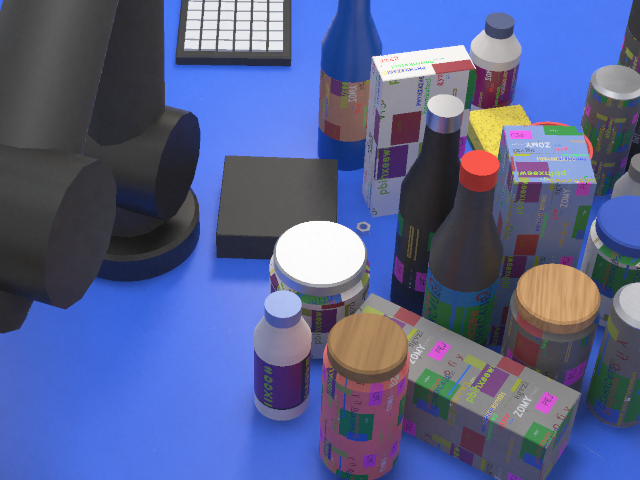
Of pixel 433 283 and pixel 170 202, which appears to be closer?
pixel 433 283

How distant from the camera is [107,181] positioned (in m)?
0.88

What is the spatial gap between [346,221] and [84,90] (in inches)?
17.93

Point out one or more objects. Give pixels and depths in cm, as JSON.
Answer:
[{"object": "box", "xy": [480, 401], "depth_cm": 105.2}, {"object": "jar", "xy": [363, 396], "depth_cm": 99.2}]

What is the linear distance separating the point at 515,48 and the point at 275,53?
0.28m

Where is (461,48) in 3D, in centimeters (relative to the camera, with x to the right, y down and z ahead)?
(13.2, -17.9, 121.9)

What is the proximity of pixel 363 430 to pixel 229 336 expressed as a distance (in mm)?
210

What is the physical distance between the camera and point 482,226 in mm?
1043

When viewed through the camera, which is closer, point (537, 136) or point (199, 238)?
point (537, 136)

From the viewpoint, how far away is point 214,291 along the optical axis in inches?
48.19

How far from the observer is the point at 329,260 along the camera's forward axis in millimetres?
1122

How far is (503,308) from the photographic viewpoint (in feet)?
3.77

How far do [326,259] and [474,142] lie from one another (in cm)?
31.5

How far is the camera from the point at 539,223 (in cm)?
107.6

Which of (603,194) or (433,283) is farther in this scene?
(603,194)

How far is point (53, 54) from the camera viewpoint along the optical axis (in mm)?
878

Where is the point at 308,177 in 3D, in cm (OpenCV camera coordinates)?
(-1.1, -6.2, 129.4)

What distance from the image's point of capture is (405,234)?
3.747 feet
